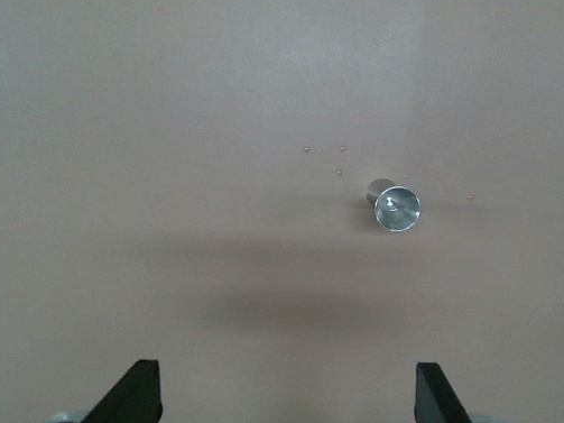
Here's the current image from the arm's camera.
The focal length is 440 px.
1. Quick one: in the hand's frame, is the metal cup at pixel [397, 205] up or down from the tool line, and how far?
Go 34mm up.
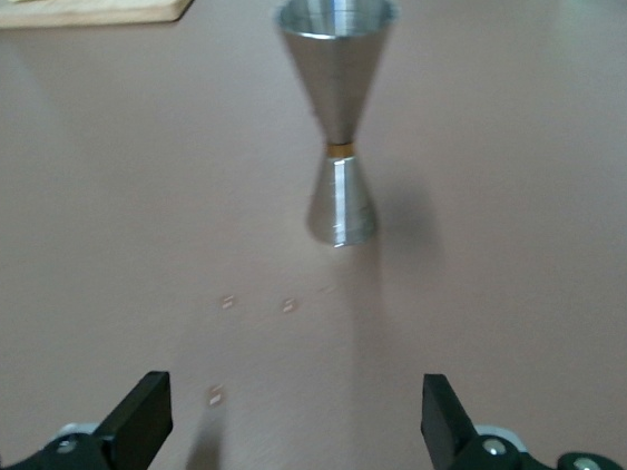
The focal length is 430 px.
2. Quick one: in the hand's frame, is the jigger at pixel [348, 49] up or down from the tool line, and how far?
Go 123mm up.
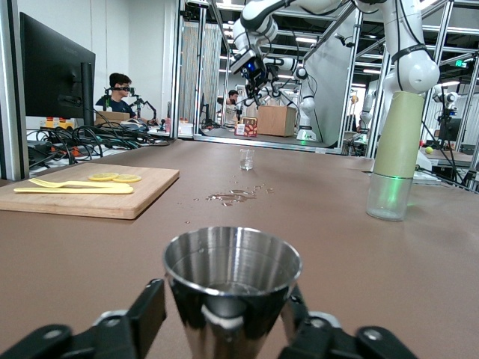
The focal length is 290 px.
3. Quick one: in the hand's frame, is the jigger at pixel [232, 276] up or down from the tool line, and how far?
Go 11mm up.
